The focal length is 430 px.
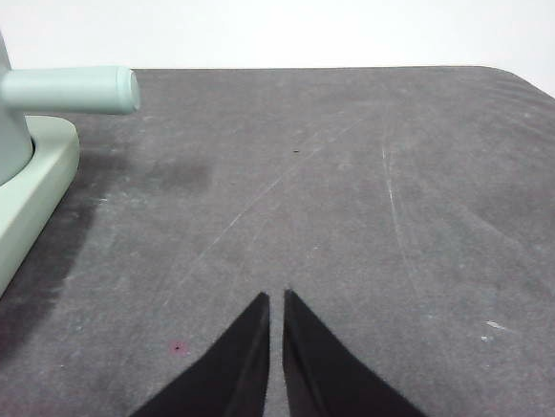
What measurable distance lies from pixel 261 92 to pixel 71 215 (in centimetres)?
33.6

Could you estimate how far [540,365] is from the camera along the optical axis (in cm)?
24.6

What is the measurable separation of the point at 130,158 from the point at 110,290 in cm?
18.8

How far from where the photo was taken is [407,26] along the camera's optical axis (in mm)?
660

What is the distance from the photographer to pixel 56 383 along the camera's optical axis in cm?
23.0

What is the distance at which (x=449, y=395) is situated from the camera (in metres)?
0.230

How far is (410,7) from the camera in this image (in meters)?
0.645

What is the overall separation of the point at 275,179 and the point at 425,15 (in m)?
0.424

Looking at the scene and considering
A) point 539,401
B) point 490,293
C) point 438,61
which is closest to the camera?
point 539,401

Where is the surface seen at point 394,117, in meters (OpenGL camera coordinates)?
(0.147, 0.114, -0.539)

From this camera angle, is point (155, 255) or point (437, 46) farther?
point (437, 46)

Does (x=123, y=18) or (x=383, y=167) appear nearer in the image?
(x=383, y=167)

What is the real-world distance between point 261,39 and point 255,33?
0.012 m

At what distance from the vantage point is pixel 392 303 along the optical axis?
11.12 inches

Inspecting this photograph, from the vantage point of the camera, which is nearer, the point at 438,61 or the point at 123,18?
the point at 123,18

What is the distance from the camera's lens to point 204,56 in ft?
2.214

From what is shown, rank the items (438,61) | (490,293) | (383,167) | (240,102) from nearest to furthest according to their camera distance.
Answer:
(490,293) < (383,167) < (240,102) < (438,61)

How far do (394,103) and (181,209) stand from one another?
350mm

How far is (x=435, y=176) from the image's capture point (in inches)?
16.52

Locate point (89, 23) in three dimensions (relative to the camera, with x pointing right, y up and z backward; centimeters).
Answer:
(-28.1, 27.6, -64.2)

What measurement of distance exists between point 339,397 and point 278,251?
0.251m

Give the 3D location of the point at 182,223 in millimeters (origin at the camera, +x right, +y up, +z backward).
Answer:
(-77, -12, -349)

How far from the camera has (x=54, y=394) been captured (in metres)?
0.225
